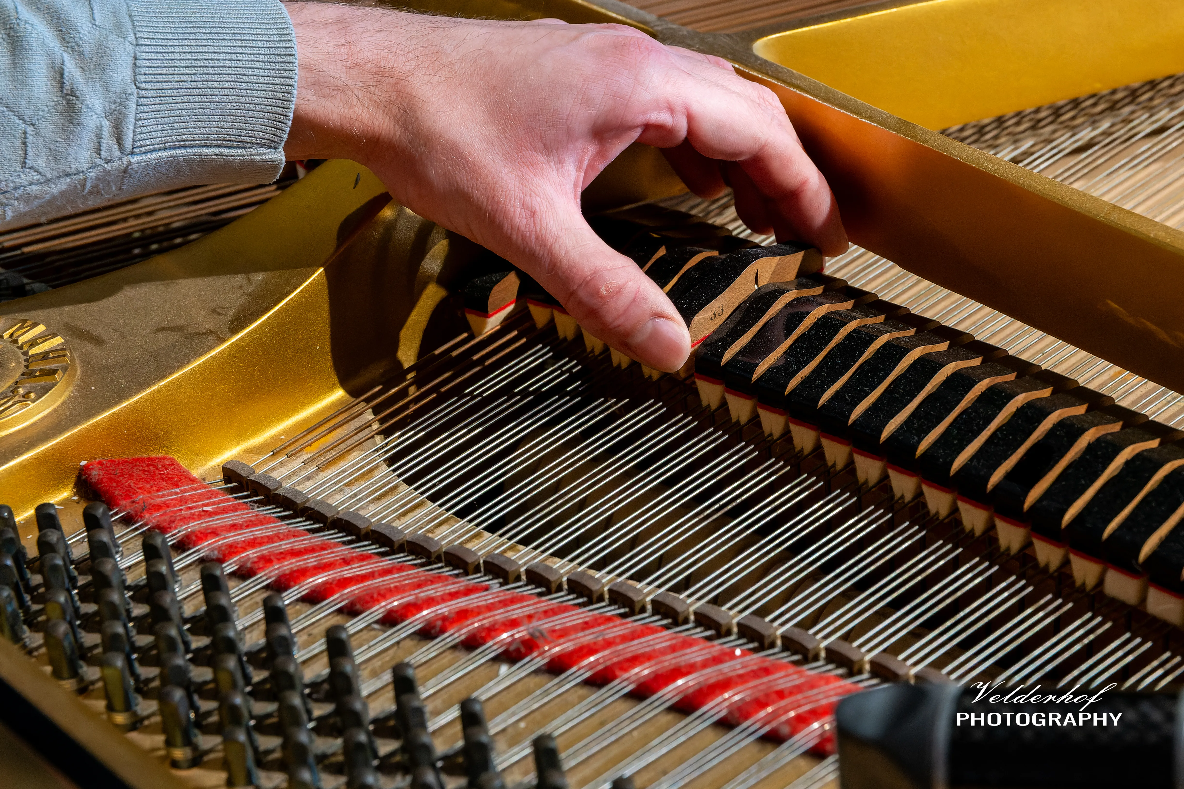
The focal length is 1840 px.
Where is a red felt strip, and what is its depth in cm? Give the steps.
Position in the image: (472, 618)
Endpoints: (82, 476), (828, 718)
Apparent size = √((828 − 82)² + (718 − 476)²) = 784 px
Physical size ≈ 24.9 cm
Distance from the camera = focal length × physical size / apparent size = 1840 × 24.9 / 784 = 58.4 cm
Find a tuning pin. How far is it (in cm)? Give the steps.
Position in the image: (179, 729)
Endpoints: (169, 685), (187, 768)
Apparent size = √((187 − 169)² + (768 − 685)²) = 85 px
Physical size ≈ 2.5 cm
Distance from the camera = focal length × physical size / apparent size = 1840 × 2.5 / 85 = 54.1 cm
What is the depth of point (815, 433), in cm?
65.6
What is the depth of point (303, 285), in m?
0.726
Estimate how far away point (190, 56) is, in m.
0.669
